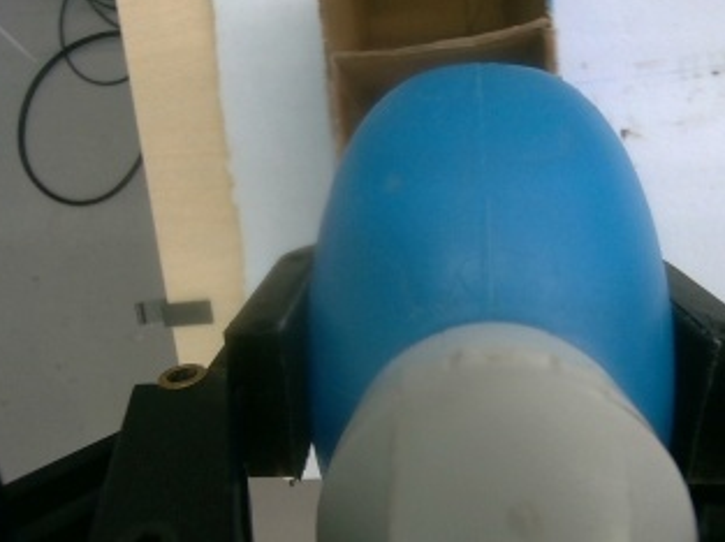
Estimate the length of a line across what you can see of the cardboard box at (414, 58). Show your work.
Physical size ≈ 9.9 cm
Edges: (326, 68), (552, 44)
Size in the image = √((552 − 326)² + (68 − 44)²) = 227 px
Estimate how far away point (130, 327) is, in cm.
113.6
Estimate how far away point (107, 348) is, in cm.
114.7
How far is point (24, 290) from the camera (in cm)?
114.0
